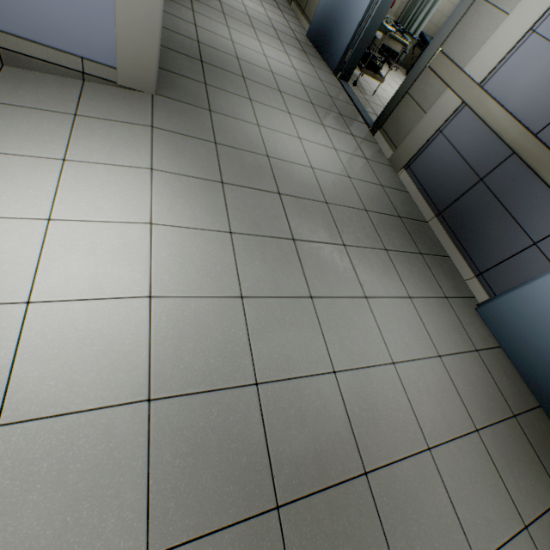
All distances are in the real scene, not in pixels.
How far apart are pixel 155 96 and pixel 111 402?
96.3 inches

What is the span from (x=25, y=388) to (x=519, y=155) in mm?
3777

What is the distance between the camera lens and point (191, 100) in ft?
8.49

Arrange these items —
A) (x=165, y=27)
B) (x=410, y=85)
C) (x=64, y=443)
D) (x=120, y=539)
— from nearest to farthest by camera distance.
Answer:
(x=120, y=539) → (x=64, y=443) → (x=165, y=27) → (x=410, y=85)

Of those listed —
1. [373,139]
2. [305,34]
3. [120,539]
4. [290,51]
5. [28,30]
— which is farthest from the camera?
[305,34]

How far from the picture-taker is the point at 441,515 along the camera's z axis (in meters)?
1.43

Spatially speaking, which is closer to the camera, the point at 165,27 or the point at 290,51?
the point at 165,27

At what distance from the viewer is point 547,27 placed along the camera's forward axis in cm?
237

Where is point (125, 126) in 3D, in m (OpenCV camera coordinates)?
(-1.12, -1.11, 2.06)

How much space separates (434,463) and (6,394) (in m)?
2.11

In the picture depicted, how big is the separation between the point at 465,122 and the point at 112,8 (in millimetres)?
3336

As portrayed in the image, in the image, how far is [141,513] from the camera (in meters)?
0.99

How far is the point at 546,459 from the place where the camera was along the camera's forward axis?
196 cm

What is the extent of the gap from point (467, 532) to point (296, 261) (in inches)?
69.5

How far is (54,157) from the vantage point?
1719 mm

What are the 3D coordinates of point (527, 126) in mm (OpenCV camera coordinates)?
(2263, -1330, 2467)

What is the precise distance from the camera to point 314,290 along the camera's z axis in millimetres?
1922

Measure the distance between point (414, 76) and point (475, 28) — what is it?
0.69 metres

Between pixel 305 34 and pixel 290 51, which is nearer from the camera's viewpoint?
pixel 290 51

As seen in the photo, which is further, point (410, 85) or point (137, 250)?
point (410, 85)

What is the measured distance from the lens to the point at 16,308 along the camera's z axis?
1.22m

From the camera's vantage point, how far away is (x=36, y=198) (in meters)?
1.53

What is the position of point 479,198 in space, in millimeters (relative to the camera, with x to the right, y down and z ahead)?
(2073, -772, 2793)
